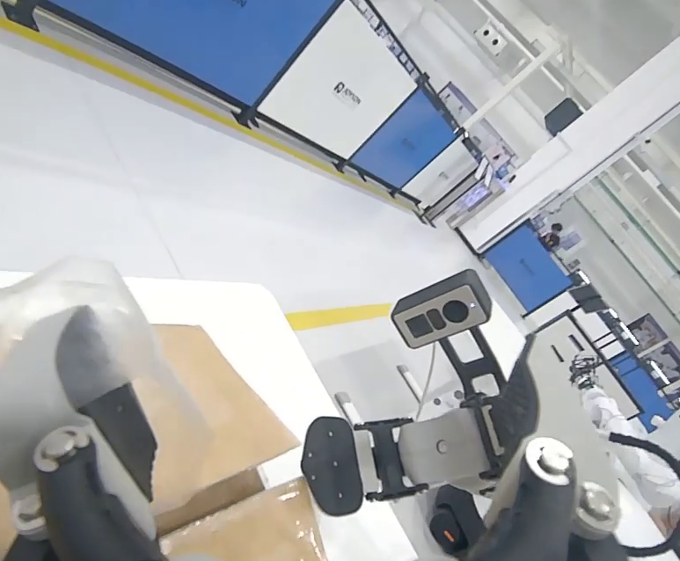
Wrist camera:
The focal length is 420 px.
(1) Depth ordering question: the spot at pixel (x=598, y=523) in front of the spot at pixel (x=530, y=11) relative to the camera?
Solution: yep
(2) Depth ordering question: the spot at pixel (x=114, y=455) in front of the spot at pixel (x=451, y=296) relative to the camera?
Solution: yep
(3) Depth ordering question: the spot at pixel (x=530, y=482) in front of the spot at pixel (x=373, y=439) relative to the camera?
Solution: yep
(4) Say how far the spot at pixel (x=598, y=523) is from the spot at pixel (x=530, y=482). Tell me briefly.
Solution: Close to 1.4 cm.
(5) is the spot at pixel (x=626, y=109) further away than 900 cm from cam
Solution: nope
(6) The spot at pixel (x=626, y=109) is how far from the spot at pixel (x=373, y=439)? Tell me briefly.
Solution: roughly 568.1 cm
